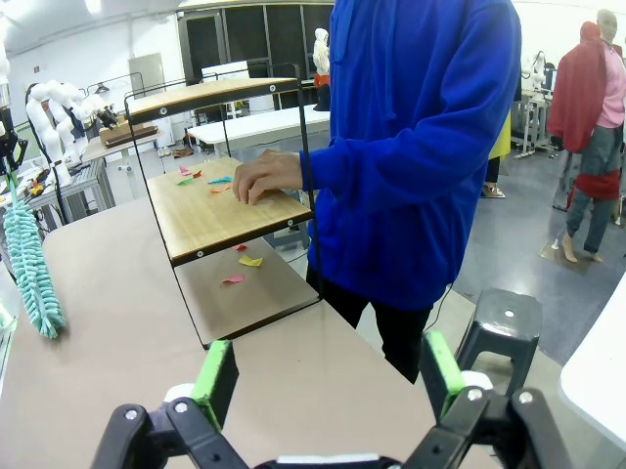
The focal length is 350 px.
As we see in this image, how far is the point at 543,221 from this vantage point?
2.291 m

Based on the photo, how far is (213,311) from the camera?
56.9 centimetres

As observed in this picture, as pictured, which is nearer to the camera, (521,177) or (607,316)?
(607,316)

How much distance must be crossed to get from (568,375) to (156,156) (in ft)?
17.533

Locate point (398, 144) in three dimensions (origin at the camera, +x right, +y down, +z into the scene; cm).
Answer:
(11.6, -13.5, 45.7)

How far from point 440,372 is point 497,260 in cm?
214.0

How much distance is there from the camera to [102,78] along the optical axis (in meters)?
4.692

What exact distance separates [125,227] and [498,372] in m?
1.438

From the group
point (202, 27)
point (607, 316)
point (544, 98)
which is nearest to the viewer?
point (607, 316)

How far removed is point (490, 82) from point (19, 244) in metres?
0.838

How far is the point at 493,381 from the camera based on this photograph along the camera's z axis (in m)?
1.194

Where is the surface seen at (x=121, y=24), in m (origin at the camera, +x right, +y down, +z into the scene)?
(-3.247, -3.707, 4.528)

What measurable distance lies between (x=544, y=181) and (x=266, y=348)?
3515 mm

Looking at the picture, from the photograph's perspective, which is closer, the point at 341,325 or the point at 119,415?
the point at 119,415

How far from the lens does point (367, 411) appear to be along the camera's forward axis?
1.261ft

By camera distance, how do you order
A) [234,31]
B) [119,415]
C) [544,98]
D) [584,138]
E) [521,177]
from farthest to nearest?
1. [234,31]
2. [544,98]
3. [521,177]
4. [584,138]
5. [119,415]

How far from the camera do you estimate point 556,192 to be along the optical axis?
8.061 feet

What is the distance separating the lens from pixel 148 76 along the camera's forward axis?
5.267 m

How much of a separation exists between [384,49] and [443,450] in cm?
54.6

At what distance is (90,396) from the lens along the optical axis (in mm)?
413

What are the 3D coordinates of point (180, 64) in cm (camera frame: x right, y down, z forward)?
(-248.5, -334.0, 569.6)

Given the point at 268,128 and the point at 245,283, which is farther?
the point at 268,128

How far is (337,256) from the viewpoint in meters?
0.745
